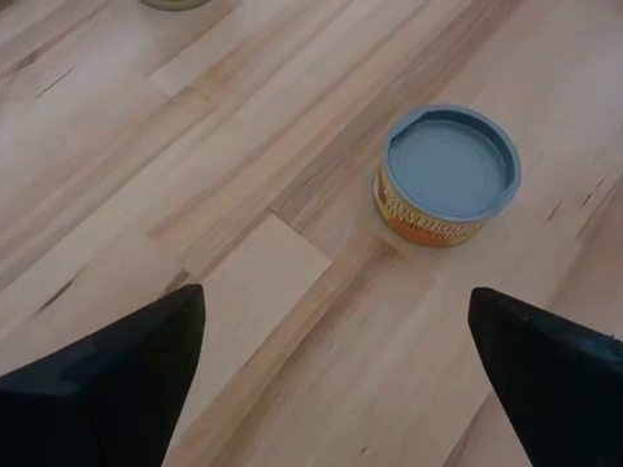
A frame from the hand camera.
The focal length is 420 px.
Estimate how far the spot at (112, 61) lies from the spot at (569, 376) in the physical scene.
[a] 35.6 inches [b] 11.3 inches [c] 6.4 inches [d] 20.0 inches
b
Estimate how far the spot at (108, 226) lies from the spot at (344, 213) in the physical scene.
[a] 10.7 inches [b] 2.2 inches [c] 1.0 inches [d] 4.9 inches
d
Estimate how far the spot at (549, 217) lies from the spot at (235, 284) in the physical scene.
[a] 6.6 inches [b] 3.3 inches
a
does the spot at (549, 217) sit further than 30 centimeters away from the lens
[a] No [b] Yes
a
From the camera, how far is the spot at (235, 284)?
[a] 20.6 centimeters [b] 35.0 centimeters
a
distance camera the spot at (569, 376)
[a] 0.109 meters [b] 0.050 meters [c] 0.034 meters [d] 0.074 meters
d
